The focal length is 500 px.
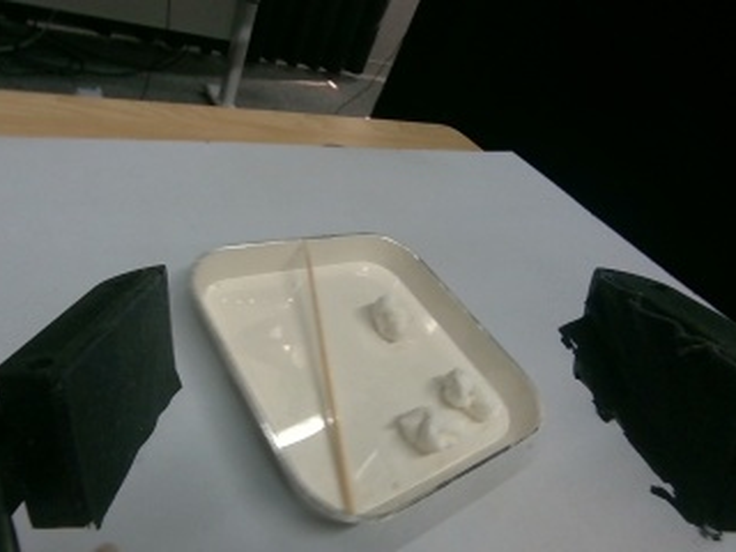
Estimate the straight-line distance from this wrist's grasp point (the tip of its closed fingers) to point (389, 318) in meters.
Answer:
0.165

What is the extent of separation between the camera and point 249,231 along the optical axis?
30.3cm

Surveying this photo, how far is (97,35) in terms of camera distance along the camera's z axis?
1.755m

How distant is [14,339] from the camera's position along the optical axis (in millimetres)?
190

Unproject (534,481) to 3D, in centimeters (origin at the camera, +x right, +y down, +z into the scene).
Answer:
(8.0, 10.0, 24.8)

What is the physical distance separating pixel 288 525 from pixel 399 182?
31.2 centimetres

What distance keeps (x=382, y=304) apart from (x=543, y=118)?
35.33 inches

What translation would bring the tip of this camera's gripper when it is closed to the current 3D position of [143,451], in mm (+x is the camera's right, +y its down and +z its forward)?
(-84, 58, 65)

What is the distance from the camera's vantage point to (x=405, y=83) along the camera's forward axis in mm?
1394

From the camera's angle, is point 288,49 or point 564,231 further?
point 288,49

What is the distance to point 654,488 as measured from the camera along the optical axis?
27.8cm

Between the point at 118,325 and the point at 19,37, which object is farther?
the point at 19,37

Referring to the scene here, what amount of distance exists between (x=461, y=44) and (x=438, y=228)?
3.238 feet

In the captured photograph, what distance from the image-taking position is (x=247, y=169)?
1.170 ft

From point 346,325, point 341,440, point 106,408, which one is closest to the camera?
point 106,408

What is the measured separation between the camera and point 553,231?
0.490 m

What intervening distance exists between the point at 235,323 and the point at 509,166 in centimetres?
42.9

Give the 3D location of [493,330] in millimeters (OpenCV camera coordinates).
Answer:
(80, 35, 328)

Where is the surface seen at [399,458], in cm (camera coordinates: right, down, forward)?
(1.3, 8.1, 22.2)

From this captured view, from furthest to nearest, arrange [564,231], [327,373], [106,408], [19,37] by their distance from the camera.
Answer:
[19,37], [564,231], [327,373], [106,408]

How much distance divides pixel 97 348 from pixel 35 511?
0.88 inches

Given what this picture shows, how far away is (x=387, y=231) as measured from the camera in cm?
36.8

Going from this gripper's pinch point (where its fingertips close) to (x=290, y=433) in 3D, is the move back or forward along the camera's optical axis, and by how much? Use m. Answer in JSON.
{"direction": "forward", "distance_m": 0.096}

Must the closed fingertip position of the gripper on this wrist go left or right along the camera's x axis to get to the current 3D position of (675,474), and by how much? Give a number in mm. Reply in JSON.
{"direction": "right", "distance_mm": 43}

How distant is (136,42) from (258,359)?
2061mm

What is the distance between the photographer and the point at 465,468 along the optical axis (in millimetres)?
234
